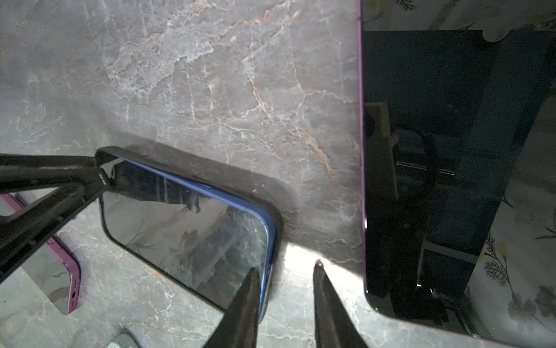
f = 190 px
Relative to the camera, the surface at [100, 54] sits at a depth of 14 centimetres.
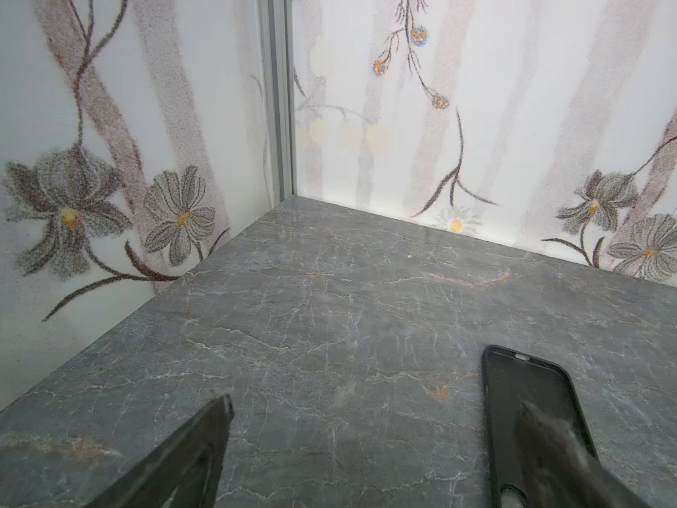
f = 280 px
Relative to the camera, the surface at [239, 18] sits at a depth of 37 centimetres.
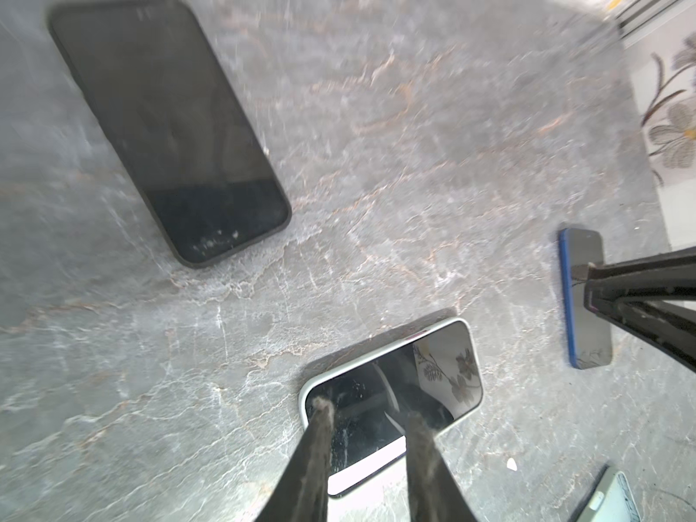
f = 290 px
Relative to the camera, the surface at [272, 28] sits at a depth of 22 centimetres.
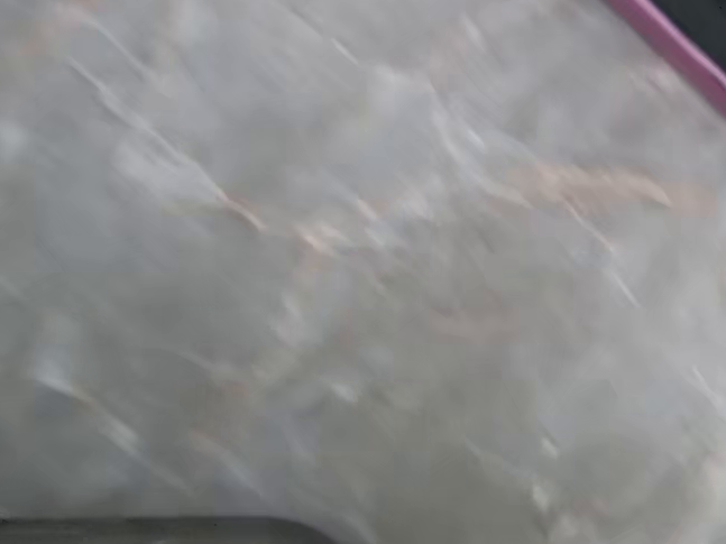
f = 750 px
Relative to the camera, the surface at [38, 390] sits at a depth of 11 centimetres.
